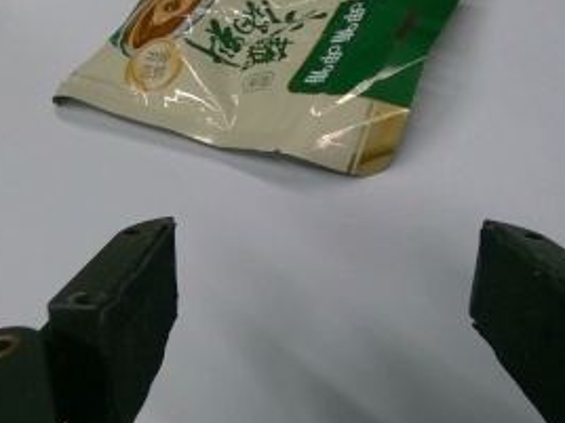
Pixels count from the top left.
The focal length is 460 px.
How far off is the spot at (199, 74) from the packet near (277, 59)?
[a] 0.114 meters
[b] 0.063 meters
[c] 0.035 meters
c
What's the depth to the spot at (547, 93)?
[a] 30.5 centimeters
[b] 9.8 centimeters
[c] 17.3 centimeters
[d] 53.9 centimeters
c
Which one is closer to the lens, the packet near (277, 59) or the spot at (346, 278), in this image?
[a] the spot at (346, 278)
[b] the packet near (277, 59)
a
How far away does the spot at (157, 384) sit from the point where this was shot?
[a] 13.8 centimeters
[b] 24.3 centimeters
a
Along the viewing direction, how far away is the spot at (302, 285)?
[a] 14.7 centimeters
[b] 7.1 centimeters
a
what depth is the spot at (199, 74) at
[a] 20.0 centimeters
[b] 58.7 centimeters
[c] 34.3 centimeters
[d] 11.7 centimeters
a
